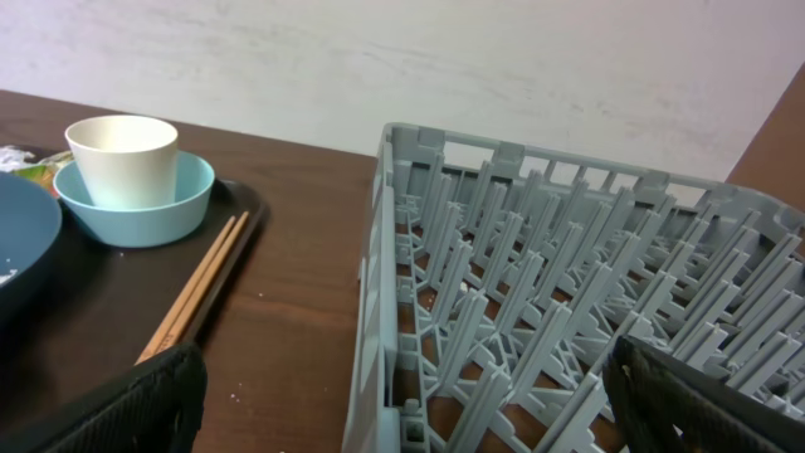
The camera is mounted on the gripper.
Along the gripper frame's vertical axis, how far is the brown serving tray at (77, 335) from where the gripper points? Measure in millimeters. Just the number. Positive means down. 103
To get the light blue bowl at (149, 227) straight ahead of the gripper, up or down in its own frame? down
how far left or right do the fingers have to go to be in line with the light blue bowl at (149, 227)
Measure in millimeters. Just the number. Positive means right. -203
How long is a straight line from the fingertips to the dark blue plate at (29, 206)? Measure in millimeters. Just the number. 352
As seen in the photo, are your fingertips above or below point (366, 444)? above
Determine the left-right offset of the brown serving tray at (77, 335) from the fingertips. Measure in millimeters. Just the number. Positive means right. -210
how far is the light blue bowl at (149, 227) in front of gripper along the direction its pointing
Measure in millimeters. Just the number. 224
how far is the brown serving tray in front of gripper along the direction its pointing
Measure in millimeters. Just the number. 135
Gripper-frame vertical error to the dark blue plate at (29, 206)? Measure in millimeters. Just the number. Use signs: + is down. 43
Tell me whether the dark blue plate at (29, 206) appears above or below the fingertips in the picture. above
